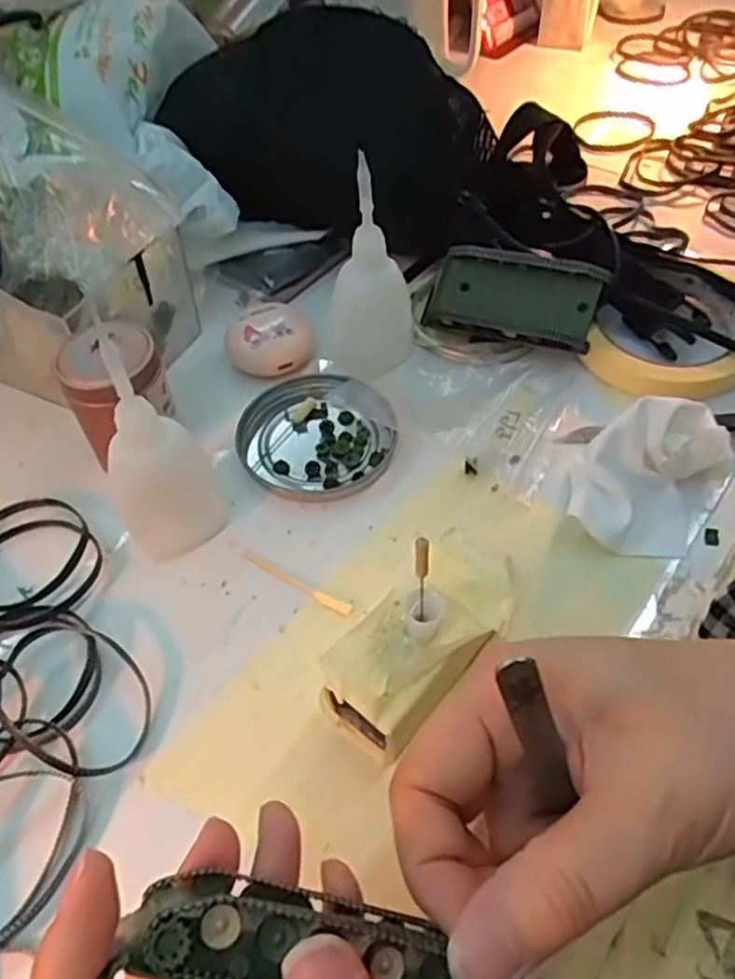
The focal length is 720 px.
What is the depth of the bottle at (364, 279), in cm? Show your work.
Opposite edges: (361, 151), (361, 379)
Actual size ≈ 11.3 cm
Apparent size = 379 − 151 = 228 px
Depth = focal length × actual size / apparent size = 720 × 11.3 / 228 = 35.7 cm
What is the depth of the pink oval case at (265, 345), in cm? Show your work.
Opposite edges: (226, 340), (315, 340)
Actual size ≈ 5.0 cm
Apparent size = 315 − 226 = 89 px
Depth = focal length × actual size / apparent size = 720 × 5.0 / 89 = 40.4 cm
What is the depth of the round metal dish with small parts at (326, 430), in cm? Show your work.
Opposite edges: (234, 438), (398, 437)
Actual size ≈ 8.3 cm
Apparent size = √((398 − 234)² + (438 − 437)²) = 164 px
Depth = focal length × actual size / apparent size = 720 × 8.3 / 164 = 36.4 cm
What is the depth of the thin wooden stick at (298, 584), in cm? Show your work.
Opposite edges: (245, 556), (351, 613)
Actual size ≈ 5.3 cm
Apparent size = √((351 − 245)² + (613 − 556)²) = 120 px
Depth = focal length × actual size / apparent size = 720 × 5.3 / 120 = 31.8 cm
